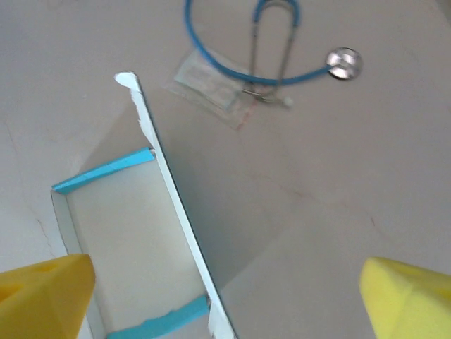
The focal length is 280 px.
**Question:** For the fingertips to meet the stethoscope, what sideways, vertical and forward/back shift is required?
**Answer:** Travel 6 inches right, 1 inch up and 14 inches forward.

